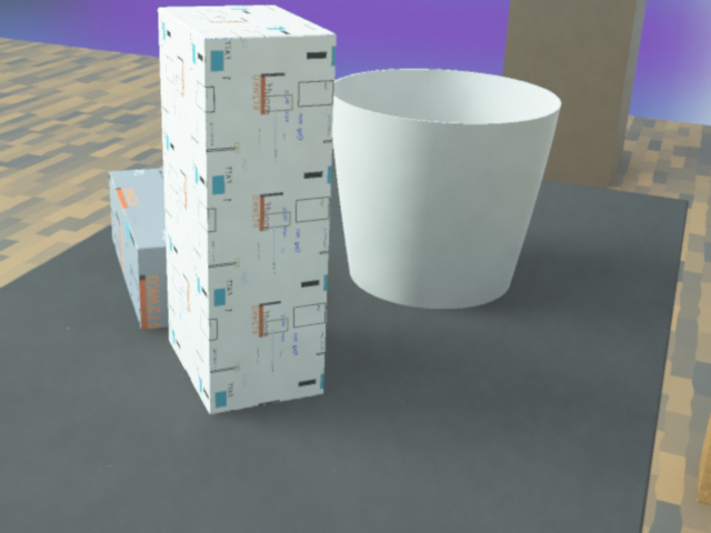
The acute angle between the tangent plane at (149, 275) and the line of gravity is 0°.
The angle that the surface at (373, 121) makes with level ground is 85°.
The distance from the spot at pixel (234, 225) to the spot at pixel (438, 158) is 8 inches.
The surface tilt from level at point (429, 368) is 0°.
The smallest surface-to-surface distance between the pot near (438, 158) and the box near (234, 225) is 3 inches.
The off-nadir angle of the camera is 67°.
